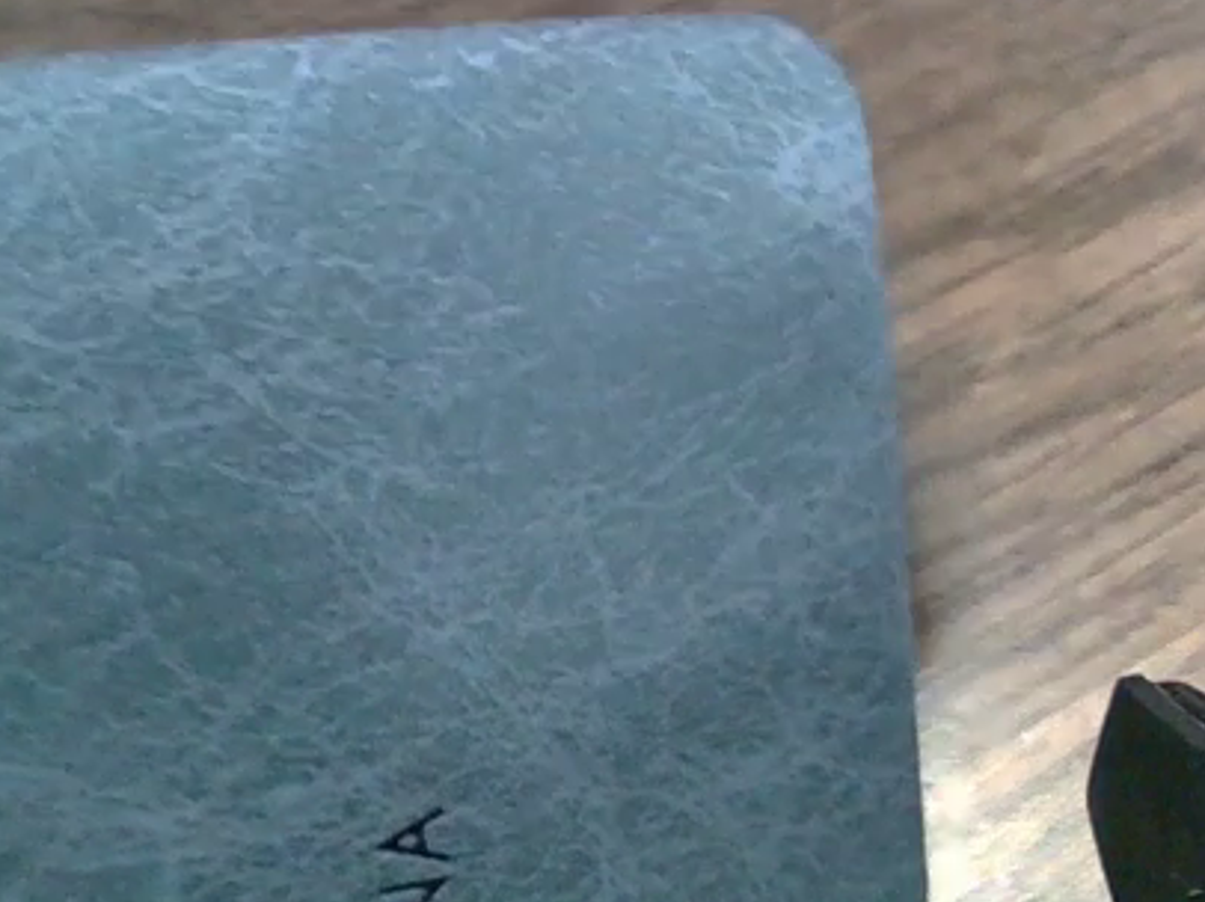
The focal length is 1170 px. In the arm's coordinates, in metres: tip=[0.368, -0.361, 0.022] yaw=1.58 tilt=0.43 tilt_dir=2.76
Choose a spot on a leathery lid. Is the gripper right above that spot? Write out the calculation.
Leathery lid: at (336, 505)
Going straight down, the gripper lands at: (559, 757)
Error right in the picture ≈ -0.018 m
Error up in the picture ≈ 0.025 m
Picture right, in the arm's axes = (cos(yaw), sin(yaw)) = (cos(1.58), sin(1.58)) = (-0.009, 1.000)
Picture up, in the arm's axes = (-sin(yaw), cos(yaw)) = (-1.000, -0.009)
Move = error right × picture right + error up × picture up = -0.018 × (-0.009, 1.000) + 0.025 × (-1.000, -0.009) = (-0.025, -0.018) m
Target = tip + move = (0.368, -0.361) + (-0.025, -0.018) = (0.343, -0.379) m
Distance to move = √((-0.025)² + (-0.018)²) = 0.031 m
Lined up (within 0.02 m)? 0.031 ≥ 0.02, so no
